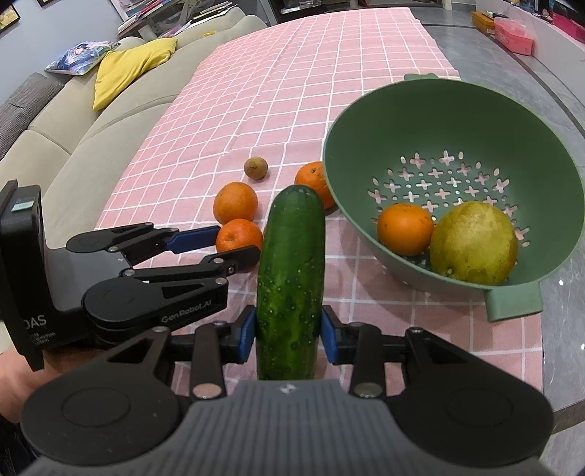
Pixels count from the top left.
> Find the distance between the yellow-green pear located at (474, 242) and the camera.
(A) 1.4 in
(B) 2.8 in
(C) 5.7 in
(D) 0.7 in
(C) 5.7 in
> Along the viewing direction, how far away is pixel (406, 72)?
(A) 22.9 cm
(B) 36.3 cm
(B) 36.3 cm
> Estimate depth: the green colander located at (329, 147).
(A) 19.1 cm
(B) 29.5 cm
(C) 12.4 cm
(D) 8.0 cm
(A) 19.1 cm
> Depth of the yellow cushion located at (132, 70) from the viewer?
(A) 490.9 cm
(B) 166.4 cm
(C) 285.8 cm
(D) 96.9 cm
(D) 96.9 cm
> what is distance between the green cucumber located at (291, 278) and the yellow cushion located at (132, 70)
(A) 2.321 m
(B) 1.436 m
(B) 1.436 m
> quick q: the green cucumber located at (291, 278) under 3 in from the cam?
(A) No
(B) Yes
(A) No
